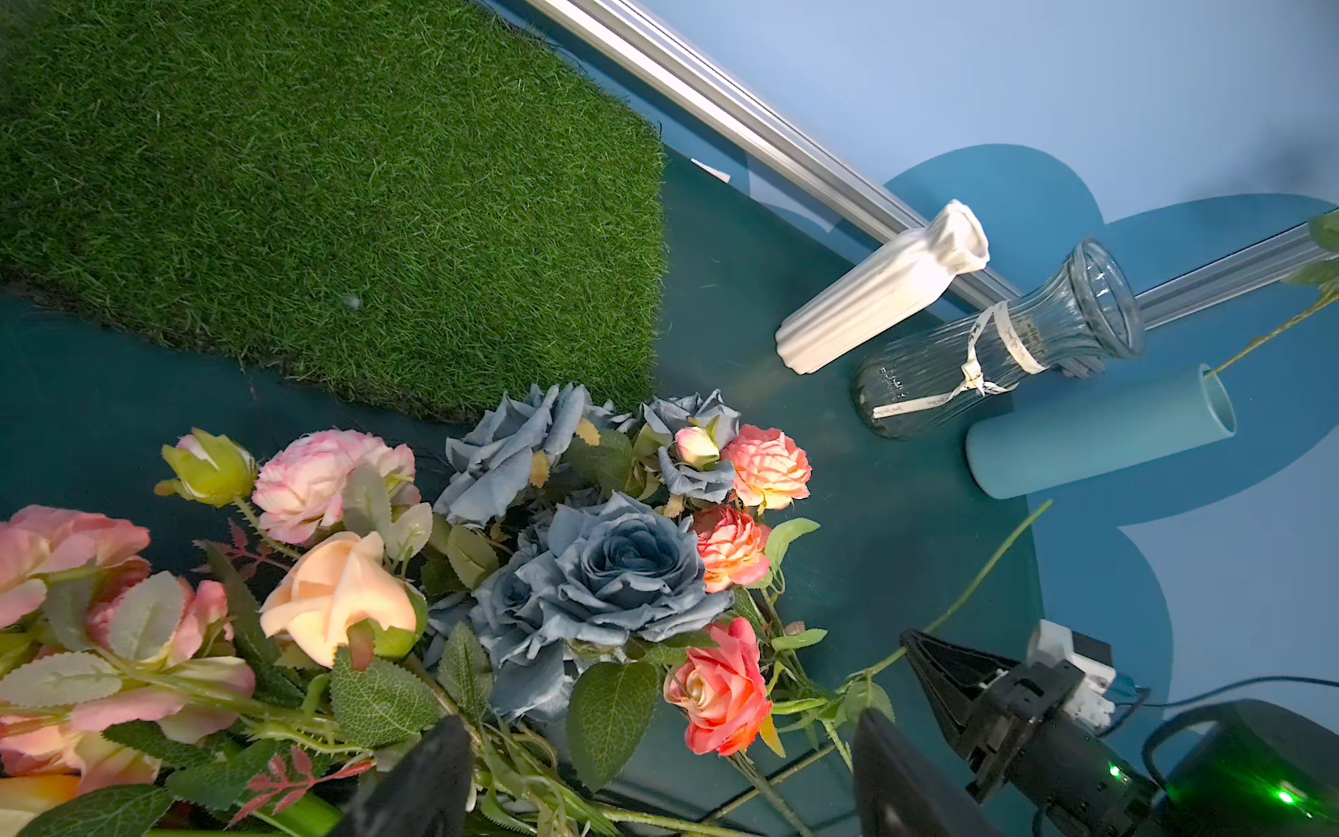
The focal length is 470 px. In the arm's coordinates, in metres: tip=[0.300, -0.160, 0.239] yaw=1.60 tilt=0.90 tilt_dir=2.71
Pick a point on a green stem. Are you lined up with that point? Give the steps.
Green stem: at (248, 513)
Where the gripper would land, going straight down: (499, 660)
Offset right in the image ≈ -0.113 m
Offset up in the image ≈ 0.061 m
Image right, in the arm's axes = (cos(yaw), sin(yaw)) = (cos(1.60), sin(1.60)) = (-0.029, 1.000)
Image up, in the arm's axes = (-sin(yaw), cos(yaw)) = (-1.000, -0.029)
Move = offset right × image right + offset up × image up = -0.113 × (-0.029, 1.000) + 0.061 × (-1.000, -0.029) = (-0.058, -0.115) m
Target = tip + move = (0.300, -0.160) + (-0.058, -0.115) = (0.242, -0.275) m
Distance to move = √((-0.058)² + (-0.115)²) = 0.129 m
Lined up (within 0.02 m)? 0.129 ≥ 0.02, so no
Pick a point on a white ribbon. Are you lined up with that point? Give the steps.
White ribbon: at (973, 379)
Where the gripper would land, going straight down: (499, 660)
Offset right in the image ≈ 0.372 m
Offset up in the image ≈ 0.204 m
Image right, in the arm's axes = (cos(yaw), sin(yaw)) = (cos(1.60), sin(1.60)) = (-0.029, 1.000)
Image up, in the arm's axes = (-sin(yaw), cos(yaw)) = (-1.000, -0.029)
Move = offset right × image right + offset up × image up = 0.372 × (-0.029, 1.000) + 0.204 × (-1.000, -0.029) = (-0.215, 0.366) m
Target = tip + move = (0.300, -0.160) + (-0.215, 0.366) = (0.085, 0.206) m
Distance to move = √((-0.215)² + 0.366²) = 0.424 m
Lined up (within 0.02 m)? 0.424 ≥ 0.02, so no
